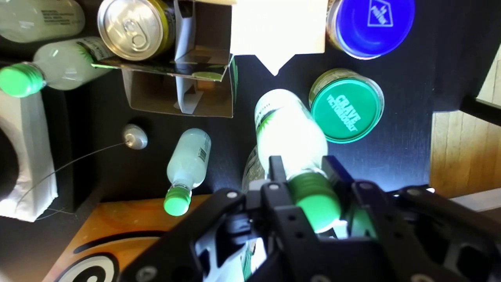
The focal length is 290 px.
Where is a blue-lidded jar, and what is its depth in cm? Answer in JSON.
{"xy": [376, 23], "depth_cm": 32.8}
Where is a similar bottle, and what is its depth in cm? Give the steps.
Location: (190, 157)
Edges: (168, 164), (203, 180)
Apparent span = sqrt((203 - 168)^2 + (180 - 164)^2) = 38 px
Real span ≈ 4.7 cm
Distance = focal length * real span / apparent span = 290 * 4.7 / 38 = 35.9 cm
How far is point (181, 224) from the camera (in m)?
0.102
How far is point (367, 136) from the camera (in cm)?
46.7
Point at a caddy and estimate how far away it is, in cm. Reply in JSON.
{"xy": [207, 98], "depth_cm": 36.2}
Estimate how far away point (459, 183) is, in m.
1.475
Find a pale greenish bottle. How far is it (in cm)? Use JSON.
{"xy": [290, 133], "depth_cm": 19.3}
